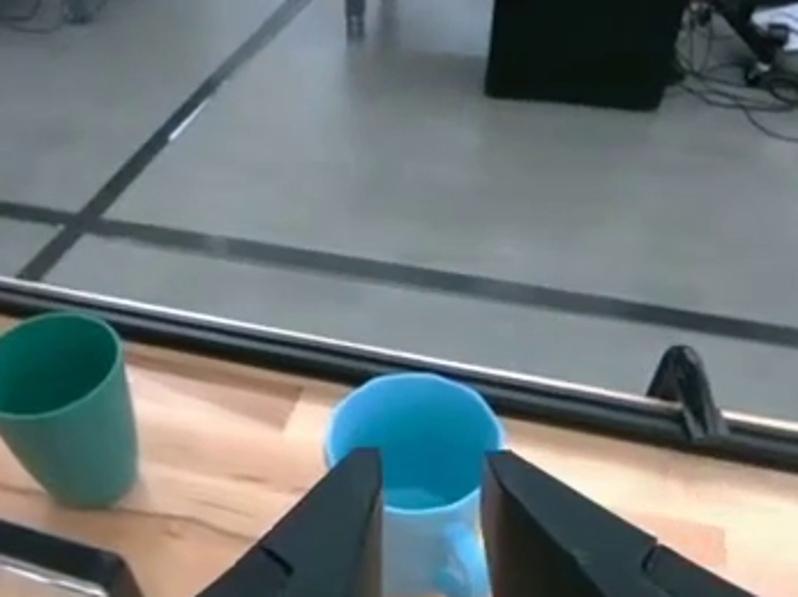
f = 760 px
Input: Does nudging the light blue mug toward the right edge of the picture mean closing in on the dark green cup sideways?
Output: No.
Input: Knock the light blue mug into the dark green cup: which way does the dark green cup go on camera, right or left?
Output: Left.
